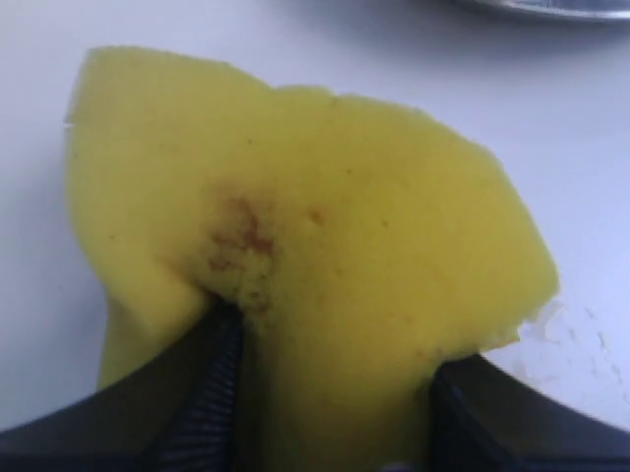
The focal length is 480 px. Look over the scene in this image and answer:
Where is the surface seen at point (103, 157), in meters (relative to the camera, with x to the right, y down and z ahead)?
(-0.041, -0.012, 0.096)

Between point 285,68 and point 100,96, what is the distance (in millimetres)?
95

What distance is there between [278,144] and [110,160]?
0.110ft

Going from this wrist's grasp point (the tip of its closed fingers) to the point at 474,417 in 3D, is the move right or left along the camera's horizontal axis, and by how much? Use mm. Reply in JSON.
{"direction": "right", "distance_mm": 20}

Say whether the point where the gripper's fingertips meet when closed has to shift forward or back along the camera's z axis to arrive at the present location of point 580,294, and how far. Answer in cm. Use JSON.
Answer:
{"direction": "forward", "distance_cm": 3.9}

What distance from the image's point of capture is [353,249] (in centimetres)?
8.3

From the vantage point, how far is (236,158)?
0.09 meters

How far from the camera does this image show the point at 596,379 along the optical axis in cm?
15.2

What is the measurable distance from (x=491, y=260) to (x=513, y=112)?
0.11 m

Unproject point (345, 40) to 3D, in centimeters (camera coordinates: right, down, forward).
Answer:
(1.2, -6.6, 18.4)

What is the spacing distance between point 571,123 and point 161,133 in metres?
0.15

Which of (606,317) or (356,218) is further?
(606,317)

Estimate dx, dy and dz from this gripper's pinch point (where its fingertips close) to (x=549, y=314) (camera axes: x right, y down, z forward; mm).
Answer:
(74, -2, 38)

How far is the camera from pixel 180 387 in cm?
7.2

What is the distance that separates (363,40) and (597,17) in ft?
0.25

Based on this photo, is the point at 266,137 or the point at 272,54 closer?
the point at 266,137

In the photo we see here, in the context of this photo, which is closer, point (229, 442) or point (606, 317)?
point (229, 442)

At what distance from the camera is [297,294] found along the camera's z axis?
0.281 feet

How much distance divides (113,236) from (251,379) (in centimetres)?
3.9

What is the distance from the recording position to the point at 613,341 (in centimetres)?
15.5

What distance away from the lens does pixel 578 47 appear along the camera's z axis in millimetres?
180

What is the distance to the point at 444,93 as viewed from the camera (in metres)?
0.18

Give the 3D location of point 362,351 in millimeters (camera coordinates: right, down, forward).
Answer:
(8, 22, 81)

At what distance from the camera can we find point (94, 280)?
168 mm

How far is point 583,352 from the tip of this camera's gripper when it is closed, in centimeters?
9.1
